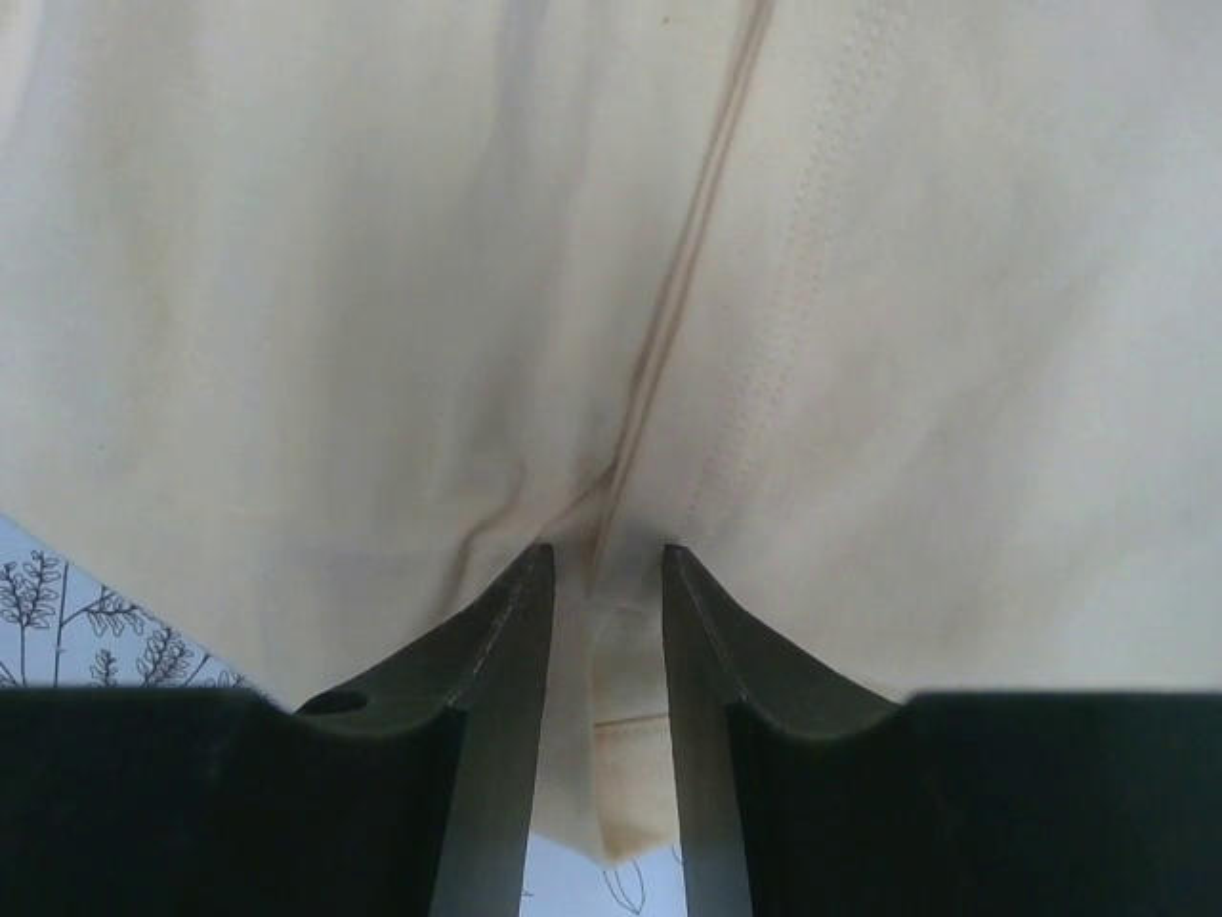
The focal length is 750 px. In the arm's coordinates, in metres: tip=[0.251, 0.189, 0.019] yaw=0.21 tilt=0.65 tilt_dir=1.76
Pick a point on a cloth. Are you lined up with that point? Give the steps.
Cloth: at (829, 295)
Where the gripper would land, going straight down: (604, 556)
Offset right in the picture ≈ 0.043 m
Offset up in the picture ≈ 0.052 m
Picture right, in the arm's axes = (cos(yaw), sin(yaw)) = (cos(0.21), sin(0.21)) = (0.978, 0.208)
Picture up, in the arm's axes = (-sin(yaw), cos(yaw)) = (-0.208, 0.978)
Move = offset right × picture right + offset up × picture up = 0.043 × (0.978, 0.208) + 0.052 × (-0.208, 0.978) = (0.031, 0.060) m
New position = tip + move = (0.251, 0.189) + (0.031, 0.060) = (0.282, 0.249) m
Length of the move = √(0.031² + 0.060²) = 0.068 m
Lined up (within 0.02 m)? 0.068 ≥ 0.02, so no
